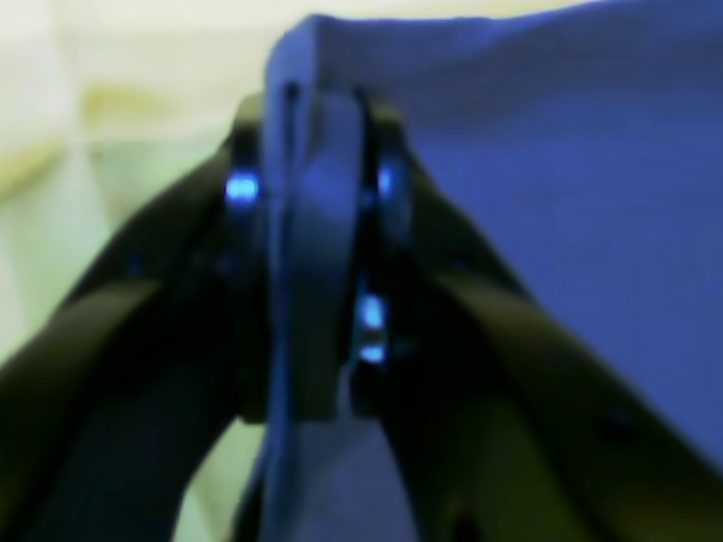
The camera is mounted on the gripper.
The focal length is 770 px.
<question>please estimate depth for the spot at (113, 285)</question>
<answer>8.5 centimeters</answer>
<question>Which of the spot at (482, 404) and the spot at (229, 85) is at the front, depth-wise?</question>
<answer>the spot at (482, 404)</answer>
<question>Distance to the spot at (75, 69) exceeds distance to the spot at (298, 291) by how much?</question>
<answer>7.8 centimeters</answer>
